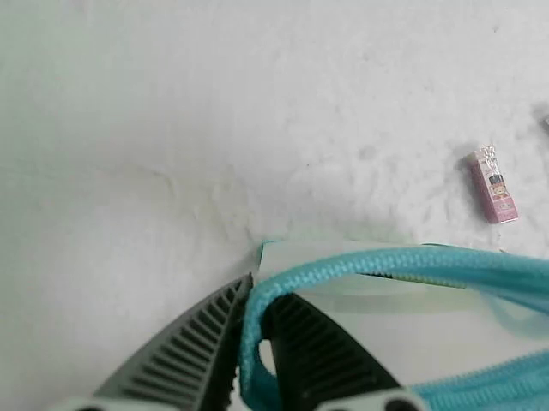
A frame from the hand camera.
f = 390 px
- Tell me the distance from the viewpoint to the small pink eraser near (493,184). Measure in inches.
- 11.8 in
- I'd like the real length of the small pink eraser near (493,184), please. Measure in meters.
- 0.058 m
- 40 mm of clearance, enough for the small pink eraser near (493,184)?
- yep
